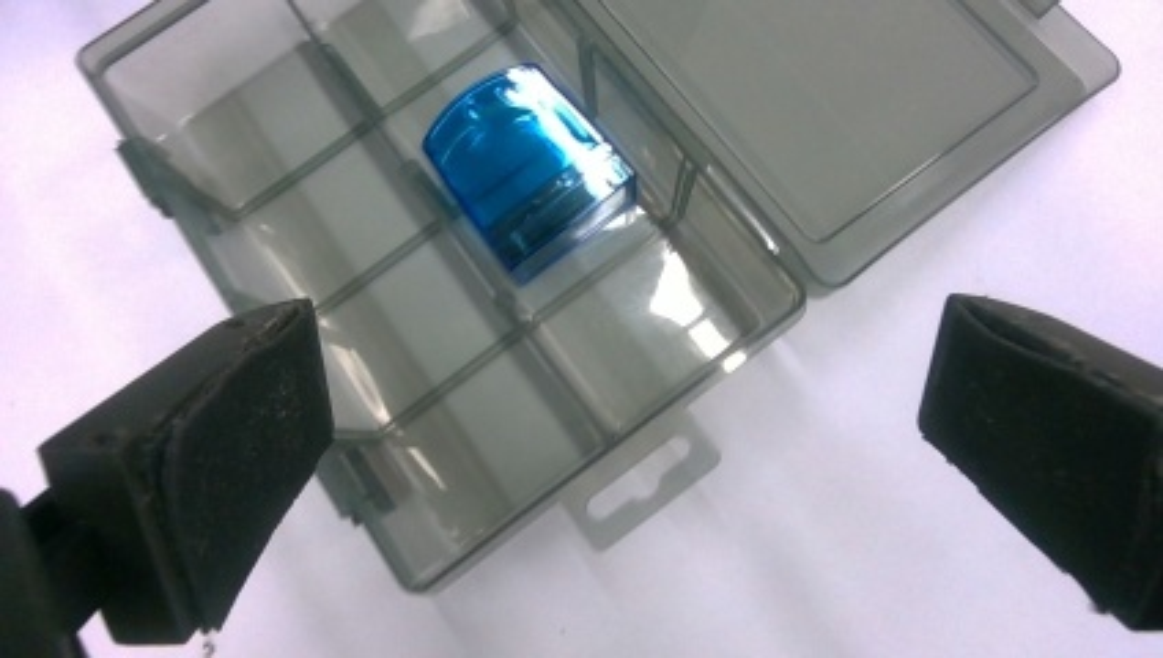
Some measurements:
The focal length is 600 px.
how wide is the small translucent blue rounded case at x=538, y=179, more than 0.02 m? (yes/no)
yes
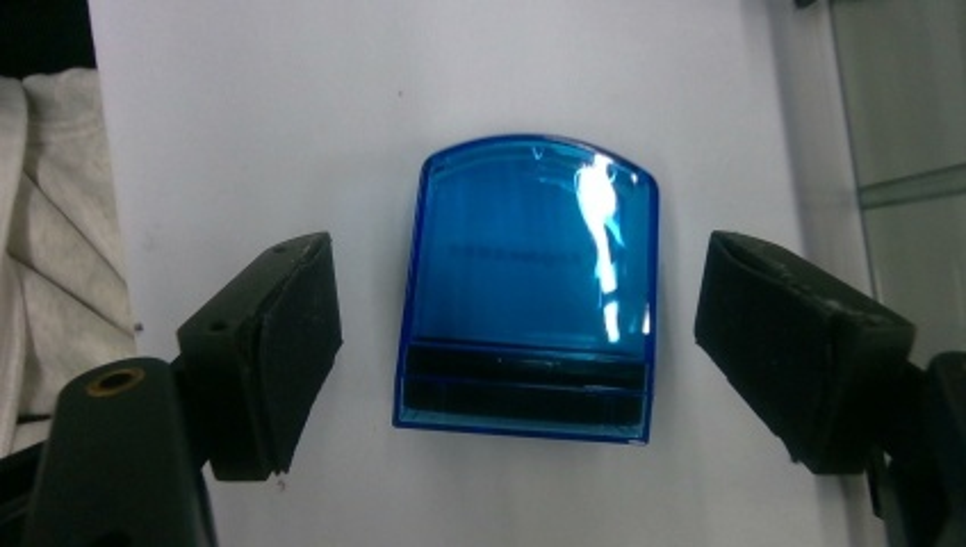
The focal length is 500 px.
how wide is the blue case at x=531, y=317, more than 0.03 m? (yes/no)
yes
